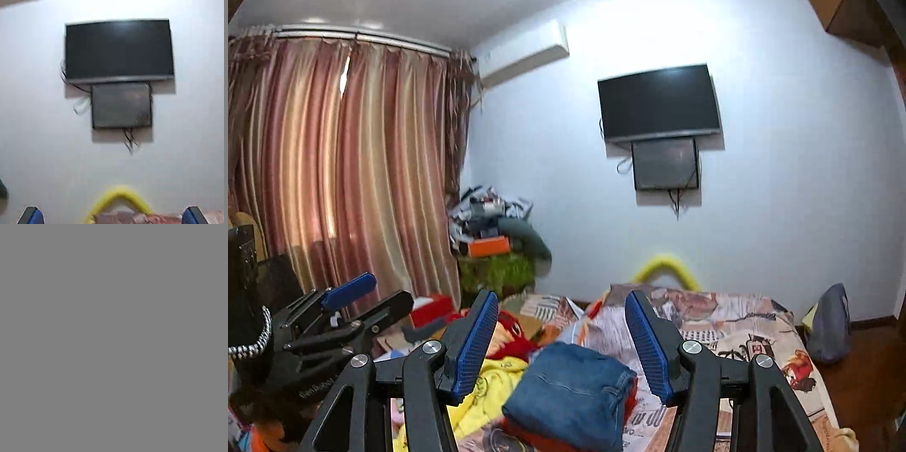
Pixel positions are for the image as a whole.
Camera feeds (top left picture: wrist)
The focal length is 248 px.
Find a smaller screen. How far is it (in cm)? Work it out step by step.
Location: (123, 105)
Opposite edges: (90, 107), (151, 106)
Size in pixels = sqrt((151 - 90)^2 + (107 - 106)^2) = 61 px
Physical size: about 39.4 cm
Distance from the camera = focal length * physical size / size in pixels = 248 * 39.4 / 61 = 160.2 cm
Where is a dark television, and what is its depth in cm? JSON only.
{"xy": [119, 49], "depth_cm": 154.5}
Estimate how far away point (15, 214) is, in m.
1.76
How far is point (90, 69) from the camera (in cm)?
156.6
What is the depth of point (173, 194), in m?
1.68
